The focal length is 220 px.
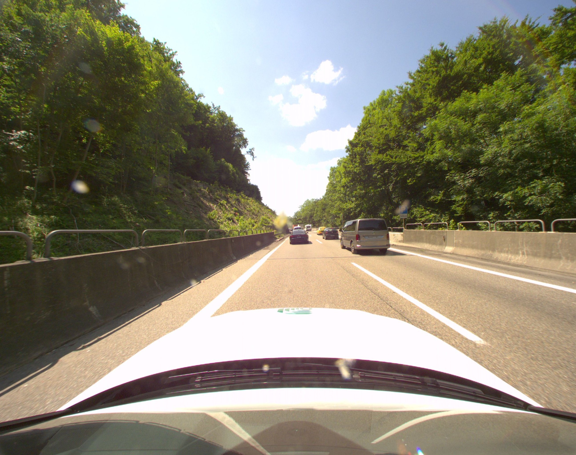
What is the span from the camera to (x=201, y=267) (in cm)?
746

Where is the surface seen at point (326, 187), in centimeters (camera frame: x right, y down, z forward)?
(842, -926, 5248)

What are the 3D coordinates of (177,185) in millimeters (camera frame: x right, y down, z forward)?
(-19438, -6905, 36700)

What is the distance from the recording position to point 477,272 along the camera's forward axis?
6827mm

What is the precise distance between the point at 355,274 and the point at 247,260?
18.5ft

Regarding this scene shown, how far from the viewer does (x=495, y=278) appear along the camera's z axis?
19.7 feet

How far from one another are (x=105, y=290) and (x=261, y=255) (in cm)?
899

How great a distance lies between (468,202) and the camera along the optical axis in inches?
667

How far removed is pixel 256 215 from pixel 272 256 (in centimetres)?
4038

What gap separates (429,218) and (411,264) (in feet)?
45.5

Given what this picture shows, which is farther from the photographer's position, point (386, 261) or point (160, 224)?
point (160, 224)

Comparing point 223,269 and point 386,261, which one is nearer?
point 223,269

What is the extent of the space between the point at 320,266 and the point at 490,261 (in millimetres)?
6632

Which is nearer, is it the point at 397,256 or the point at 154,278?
the point at 154,278

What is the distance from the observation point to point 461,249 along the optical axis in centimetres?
1015

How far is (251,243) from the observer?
632 inches

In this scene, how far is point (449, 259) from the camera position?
9.19 m

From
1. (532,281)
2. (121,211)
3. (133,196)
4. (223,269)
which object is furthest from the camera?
(133,196)

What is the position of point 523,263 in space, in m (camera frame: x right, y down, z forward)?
(7.83, 1.25, 7.28)

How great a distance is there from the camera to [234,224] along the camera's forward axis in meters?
35.8

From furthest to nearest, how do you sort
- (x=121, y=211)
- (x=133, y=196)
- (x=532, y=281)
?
(x=133, y=196) → (x=121, y=211) → (x=532, y=281)

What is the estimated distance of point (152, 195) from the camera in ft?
91.1

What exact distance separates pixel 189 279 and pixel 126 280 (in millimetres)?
2099
